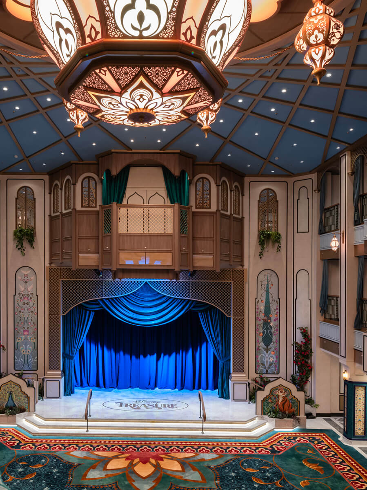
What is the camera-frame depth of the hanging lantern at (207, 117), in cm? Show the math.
Edges: (221, 98), (205, 136)
Real size across the line of sight: about 31.6 cm
Size in pixels = sqrt((221 - 205)^2 + (136 - 98)^2) = 41 px
Focal length: about 430 px
Distance = focal length * real size / size in pixels = 430 * 31.6 / 41 = 331.4 cm
